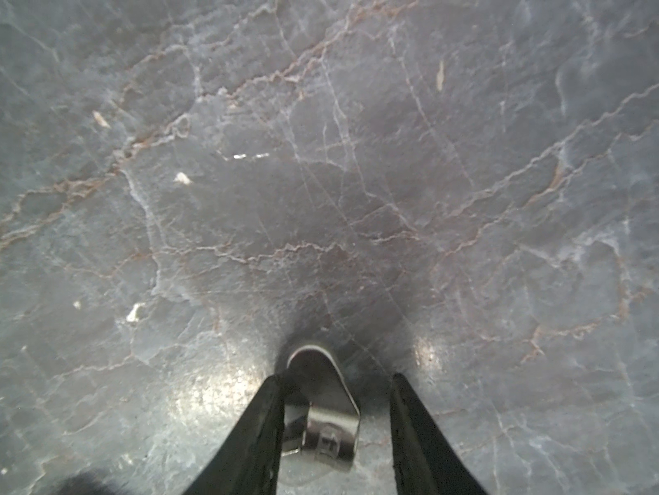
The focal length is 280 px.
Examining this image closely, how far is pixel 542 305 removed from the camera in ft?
0.302

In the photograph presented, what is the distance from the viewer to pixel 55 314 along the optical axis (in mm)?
100

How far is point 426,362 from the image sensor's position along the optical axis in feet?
0.319

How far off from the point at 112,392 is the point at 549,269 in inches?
6.20

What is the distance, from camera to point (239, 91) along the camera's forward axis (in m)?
0.085

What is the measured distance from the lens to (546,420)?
9.9cm

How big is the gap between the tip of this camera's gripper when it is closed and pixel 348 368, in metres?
0.009

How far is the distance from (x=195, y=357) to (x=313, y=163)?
7.5cm

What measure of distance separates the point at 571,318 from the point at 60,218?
174 mm

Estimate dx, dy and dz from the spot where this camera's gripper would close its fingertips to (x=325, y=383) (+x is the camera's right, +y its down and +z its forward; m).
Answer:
(-0.003, -0.003, 0.001)

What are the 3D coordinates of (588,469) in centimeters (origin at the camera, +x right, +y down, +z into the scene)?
(9.5, 7.6, 10.2)

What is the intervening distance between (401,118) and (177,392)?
11.7 cm

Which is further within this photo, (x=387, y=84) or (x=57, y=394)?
(x=57, y=394)

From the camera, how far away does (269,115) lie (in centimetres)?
8.5

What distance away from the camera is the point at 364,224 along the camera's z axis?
90mm

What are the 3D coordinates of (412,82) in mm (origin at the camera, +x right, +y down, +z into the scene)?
(25, -47, 82)

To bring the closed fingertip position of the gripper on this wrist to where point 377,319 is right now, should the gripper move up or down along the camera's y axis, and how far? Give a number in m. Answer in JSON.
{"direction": "up", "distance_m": 0.024}

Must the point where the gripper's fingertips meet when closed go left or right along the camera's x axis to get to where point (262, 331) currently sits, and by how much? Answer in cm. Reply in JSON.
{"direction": "left", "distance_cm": 2.5}

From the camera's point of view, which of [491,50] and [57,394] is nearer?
[491,50]

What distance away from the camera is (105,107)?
87 millimetres

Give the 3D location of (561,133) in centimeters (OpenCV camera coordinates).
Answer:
(7.2, -3.3, 8.3)

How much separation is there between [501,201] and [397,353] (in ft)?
0.192

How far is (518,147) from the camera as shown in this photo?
0.084 metres
